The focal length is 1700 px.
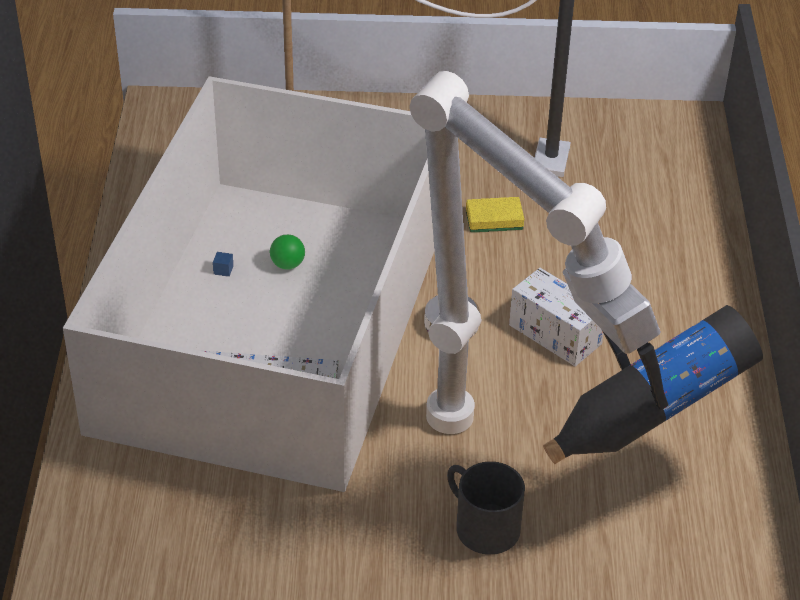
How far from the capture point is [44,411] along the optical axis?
3328 millimetres

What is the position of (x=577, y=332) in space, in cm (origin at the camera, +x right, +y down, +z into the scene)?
(26.6, 4.9, 254.6)

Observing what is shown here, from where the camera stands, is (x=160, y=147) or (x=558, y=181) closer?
(x=558, y=181)

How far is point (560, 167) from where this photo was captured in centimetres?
291.6

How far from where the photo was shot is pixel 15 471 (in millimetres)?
3092

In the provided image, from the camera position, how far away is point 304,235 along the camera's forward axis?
279.6 cm

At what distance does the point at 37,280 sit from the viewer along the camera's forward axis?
3.233m

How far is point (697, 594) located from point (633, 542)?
0.117 metres

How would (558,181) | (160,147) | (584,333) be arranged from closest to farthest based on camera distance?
(558,181)
(584,333)
(160,147)

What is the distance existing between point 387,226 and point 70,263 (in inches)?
42.55

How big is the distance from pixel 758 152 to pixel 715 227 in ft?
0.494

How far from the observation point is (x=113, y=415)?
242.6 centimetres

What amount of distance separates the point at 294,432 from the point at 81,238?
1.501m

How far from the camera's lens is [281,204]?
2852mm

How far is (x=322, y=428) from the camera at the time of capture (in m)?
2.327

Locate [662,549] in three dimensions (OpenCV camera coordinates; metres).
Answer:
(0.362, 0.344, 2.344)
